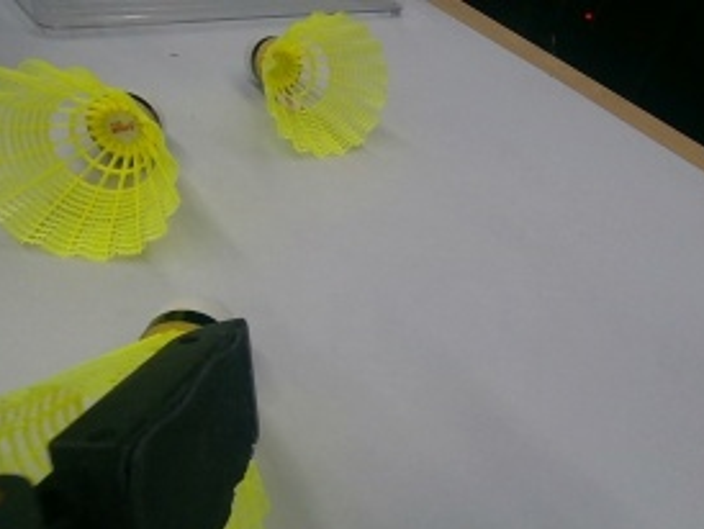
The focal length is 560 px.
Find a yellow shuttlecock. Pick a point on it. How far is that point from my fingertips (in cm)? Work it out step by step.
Where the fingertips would meet: pixel (482, 340), depth: about 11.2 cm
Yellow shuttlecock: pixel (65, 168), depth: about 20.8 cm
Ahead = object depth - fingertip depth = 20.8 - 11.2 = 9.6 cm
Right of the fingertips: about -14.9 cm
Down from the fingertips: about -5.9 cm
Distance = sqrt(ahead^2 + right^2 + down^2) = sqrt(9.6^2 + (-14.9)^2 + (-5.9)^2) = 18.7 cm
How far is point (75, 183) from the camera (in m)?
0.210
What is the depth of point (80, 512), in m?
0.059
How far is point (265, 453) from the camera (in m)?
0.166
